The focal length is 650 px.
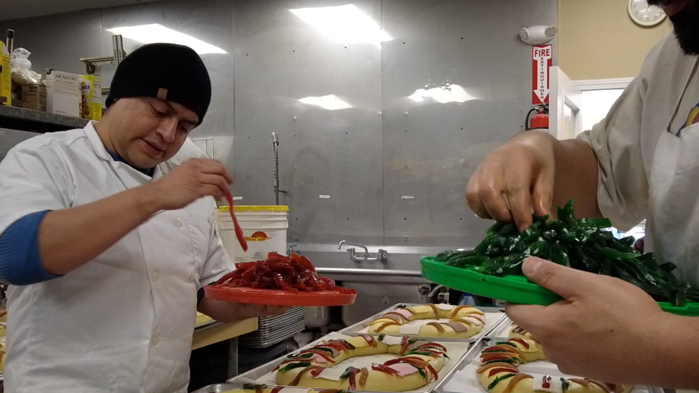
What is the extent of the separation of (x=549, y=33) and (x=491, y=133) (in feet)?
3.05

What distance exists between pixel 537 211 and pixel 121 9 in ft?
21.9

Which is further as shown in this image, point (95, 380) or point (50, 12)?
point (50, 12)

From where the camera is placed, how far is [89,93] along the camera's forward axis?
139 inches

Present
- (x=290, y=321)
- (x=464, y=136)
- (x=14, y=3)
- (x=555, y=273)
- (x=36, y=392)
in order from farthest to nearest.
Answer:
(x=14, y=3) → (x=464, y=136) → (x=290, y=321) → (x=36, y=392) → (x=555, y=273)

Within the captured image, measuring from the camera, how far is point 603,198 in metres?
1.59

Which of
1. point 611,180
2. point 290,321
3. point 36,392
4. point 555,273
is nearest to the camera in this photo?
point 555,273

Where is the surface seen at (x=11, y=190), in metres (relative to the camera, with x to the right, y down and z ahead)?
(-0.94, -0.01, 1.95)

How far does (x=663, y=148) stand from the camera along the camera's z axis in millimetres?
1245

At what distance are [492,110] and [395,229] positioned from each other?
1.37 metres

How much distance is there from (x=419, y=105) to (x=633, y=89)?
4376mm

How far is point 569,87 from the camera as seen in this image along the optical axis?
16.2ft

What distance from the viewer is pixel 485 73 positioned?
221 inches

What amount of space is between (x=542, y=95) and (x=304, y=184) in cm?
236

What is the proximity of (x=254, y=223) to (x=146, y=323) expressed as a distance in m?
2.43

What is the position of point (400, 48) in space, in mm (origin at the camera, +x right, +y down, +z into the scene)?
(475, -1326, 5967)

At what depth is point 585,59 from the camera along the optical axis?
5.39m

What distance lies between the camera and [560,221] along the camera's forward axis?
3.99 feet

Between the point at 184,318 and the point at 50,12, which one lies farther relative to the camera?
the point at 50,12

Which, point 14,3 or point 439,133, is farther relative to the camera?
point 14,3

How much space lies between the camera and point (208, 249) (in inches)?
97.9

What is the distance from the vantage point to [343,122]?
619 centimetres

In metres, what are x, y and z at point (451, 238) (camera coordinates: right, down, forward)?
(0.91, 0.38, 5.77)
